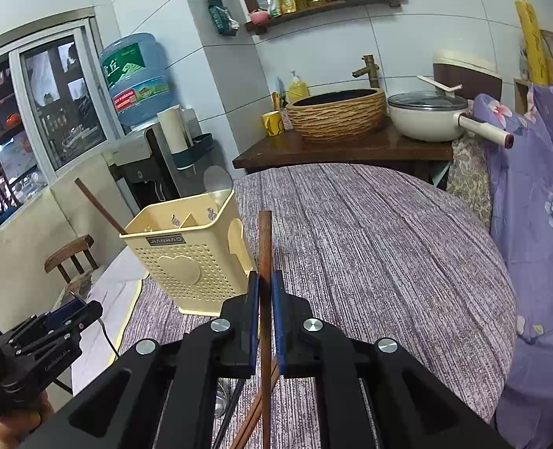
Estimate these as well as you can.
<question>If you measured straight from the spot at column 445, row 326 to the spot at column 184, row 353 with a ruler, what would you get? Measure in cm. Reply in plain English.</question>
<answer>The distance is about 27.2 centimeters.</answer>
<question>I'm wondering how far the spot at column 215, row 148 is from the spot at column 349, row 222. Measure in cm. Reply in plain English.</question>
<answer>Approximately 77.1 centimeters.</answer>
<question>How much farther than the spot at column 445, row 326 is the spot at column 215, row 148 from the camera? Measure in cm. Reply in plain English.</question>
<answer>Estimated 78.3 centimeters.</answer>
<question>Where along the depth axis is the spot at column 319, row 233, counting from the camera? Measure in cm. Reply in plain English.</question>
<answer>Approximately 39.7 centimeters.</answer>
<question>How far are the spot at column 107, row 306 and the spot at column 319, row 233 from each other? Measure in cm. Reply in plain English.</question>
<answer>Looks like 42.1 centimeters.</answer>
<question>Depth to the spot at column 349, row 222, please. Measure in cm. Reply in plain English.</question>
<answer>About 40.5 centimeters from the camera.</answer>
